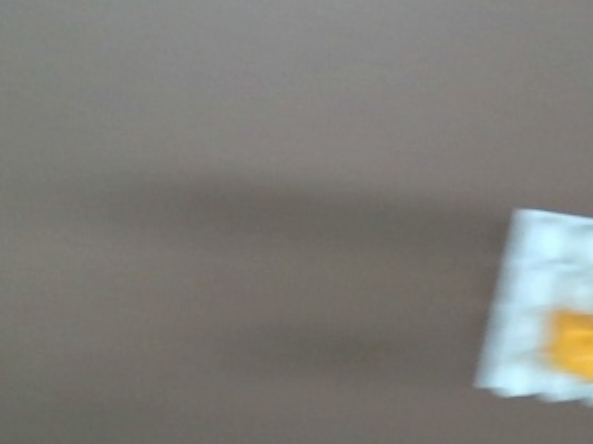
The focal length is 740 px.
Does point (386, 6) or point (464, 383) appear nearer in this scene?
point (386, 6)

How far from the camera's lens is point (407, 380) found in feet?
1.647

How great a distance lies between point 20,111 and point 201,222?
4.95 inches

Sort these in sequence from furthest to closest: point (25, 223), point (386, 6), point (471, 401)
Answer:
point (471, 401), point (25, 223), point (386, 6)

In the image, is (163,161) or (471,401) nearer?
(163,161)

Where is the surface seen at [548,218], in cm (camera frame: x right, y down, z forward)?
(16.5, -0.2, 47.5)

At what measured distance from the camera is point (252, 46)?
45.1 centimetres

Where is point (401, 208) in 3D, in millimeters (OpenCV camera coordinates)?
(68, -8, 474)

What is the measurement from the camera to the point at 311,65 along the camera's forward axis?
1.488 feet

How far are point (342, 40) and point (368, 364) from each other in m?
0.213

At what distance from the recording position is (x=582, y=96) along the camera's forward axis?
1.504 feet

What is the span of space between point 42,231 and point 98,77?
0.103 meters

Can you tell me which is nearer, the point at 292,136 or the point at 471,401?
the point at 292,136

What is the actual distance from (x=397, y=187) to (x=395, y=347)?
110 mm

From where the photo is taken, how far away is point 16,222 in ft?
1.558

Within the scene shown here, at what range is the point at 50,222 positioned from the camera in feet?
1.558

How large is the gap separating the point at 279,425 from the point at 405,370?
96 millimetres

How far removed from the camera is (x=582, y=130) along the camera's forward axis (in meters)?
0.463

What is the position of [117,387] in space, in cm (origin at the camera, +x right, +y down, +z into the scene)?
(-12.0, 11.2, 50.1)

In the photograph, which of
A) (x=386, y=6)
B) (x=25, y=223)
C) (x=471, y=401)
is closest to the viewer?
(x=386, y=6)

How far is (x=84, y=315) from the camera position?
48.9 centimetres

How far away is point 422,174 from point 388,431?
184 millimetres

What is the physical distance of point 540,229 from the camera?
0.476 metres
